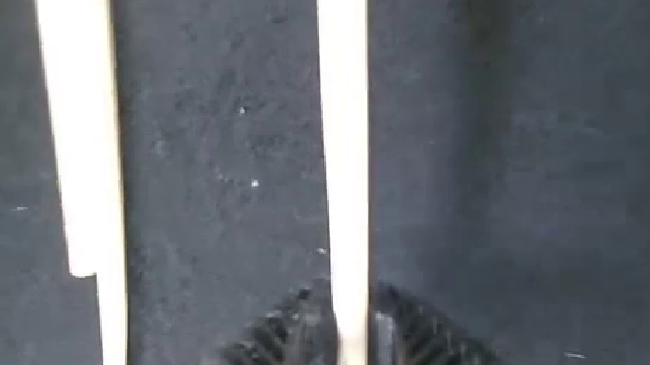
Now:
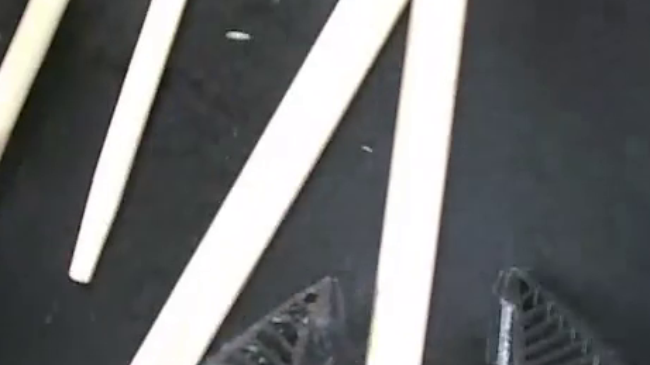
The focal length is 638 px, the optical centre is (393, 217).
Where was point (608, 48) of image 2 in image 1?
out of view
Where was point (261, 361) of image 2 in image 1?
on the gripper
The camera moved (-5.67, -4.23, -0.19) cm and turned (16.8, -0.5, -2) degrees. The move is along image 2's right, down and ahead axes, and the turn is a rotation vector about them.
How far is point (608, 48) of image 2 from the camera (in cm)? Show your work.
Same point in image 1: out of view, so can't triangulate
Depth by eye ≈ 13.6 cm
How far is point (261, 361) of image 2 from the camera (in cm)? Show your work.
Same point in image 1: it moves with the camera, so can't triangulate
Depth by eye ≈ 10.6 cm
